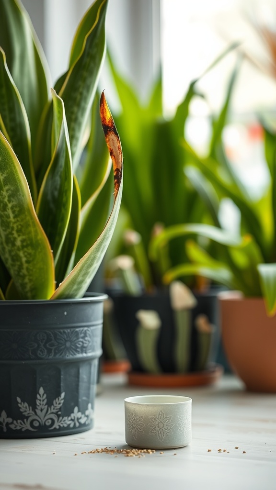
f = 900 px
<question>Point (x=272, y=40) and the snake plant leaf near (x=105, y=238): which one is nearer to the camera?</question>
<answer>the snake plant leaf near (x=105, y=238)</answer>
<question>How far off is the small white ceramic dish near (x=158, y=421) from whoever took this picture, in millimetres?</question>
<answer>837 millimetres</answer>
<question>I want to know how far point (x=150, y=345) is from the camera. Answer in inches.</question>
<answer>46.6 inches</answer>
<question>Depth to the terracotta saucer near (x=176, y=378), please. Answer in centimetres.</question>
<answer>118.5 centimetres</answer>
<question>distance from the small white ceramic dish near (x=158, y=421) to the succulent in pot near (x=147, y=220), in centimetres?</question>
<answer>48.2 centimetres</answer>
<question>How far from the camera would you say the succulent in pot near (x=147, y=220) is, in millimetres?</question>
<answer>1275 millimetres</answer>
